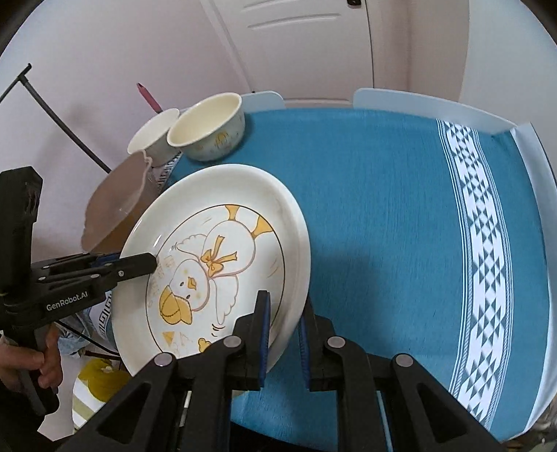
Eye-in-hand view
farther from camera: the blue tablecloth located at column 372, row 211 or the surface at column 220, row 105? The surface at column 220, row 105 sits farther back.
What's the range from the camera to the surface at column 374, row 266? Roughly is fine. 17 centimeters from the camera.
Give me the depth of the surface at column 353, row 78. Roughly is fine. About 99 centimeters from the camera.
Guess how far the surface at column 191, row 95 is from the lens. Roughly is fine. About 89 centimeters from the camera.
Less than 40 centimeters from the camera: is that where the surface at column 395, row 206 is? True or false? true
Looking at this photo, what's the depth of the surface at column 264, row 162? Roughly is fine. Its depth is about 26 centimeters.
